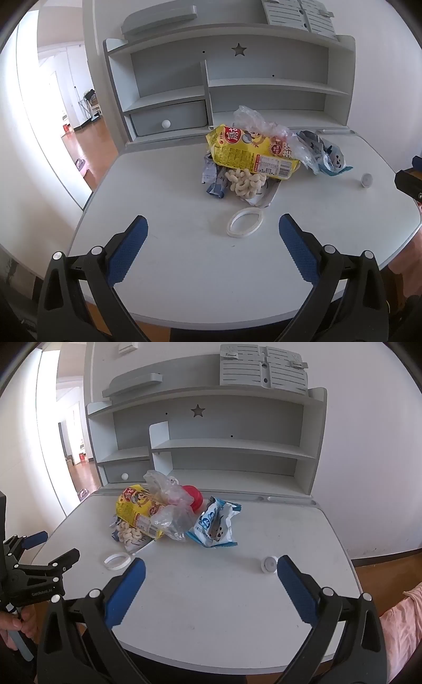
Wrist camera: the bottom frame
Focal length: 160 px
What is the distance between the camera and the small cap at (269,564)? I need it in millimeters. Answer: I'd say 248 millimeters.
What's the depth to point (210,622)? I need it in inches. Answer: Depth: 7 inches.
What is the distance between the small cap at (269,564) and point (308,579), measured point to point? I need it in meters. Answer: Approximately 0.18 meters.
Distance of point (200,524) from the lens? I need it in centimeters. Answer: Somewhere near 26 centimeters.
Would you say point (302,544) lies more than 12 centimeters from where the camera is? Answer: yep
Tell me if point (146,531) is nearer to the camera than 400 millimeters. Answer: yep
